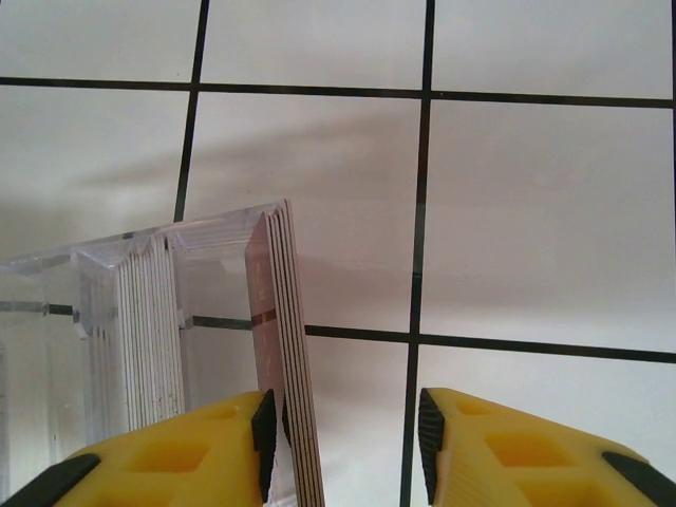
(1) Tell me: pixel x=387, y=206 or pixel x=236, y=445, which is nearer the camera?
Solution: pixel x=236, y=445
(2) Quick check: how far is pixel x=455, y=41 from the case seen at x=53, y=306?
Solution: 8.0 inches
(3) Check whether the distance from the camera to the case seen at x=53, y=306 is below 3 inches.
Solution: no
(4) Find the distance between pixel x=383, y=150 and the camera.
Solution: 6.8 inches
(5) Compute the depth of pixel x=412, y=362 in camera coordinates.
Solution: 6.3 inches
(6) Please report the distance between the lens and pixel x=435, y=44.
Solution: 6.9 inches
